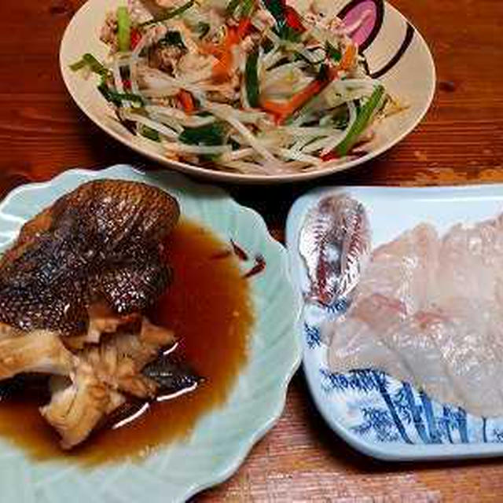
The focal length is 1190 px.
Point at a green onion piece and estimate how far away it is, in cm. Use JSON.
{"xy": [361, 121], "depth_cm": 60.6}
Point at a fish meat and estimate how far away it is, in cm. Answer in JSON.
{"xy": [334, 247], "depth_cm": 57.8}
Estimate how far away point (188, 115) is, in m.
0.608
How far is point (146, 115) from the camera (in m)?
0.607
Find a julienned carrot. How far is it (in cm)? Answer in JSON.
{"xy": [310, 89], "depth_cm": 62.1}
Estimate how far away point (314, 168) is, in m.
0.588
